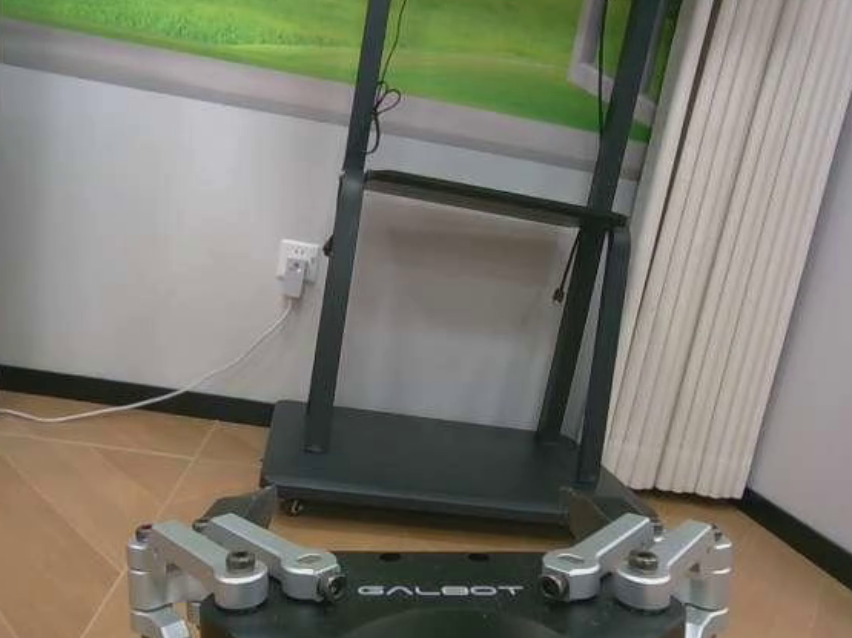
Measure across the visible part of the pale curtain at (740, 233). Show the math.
Physical span ≈ 36.8 cm
Opposite edges: (646, 208), (808, 252)
Span in the image = √((808 − 646)² + (252 − 208)²) = 168 px
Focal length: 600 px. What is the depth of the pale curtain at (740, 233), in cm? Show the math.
Depth = focal length × physical span ÷ span in the image = 600 × 36.8 ÷ 168 = 131.4 cm
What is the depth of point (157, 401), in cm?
135.2
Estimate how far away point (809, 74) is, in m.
1.188
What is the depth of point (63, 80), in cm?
122.2
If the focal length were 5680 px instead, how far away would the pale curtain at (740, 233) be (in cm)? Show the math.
Depth = focal length × physical span ÷ span in the image = 5680 × 36.8 ÷ 168 = 1244.2 cm
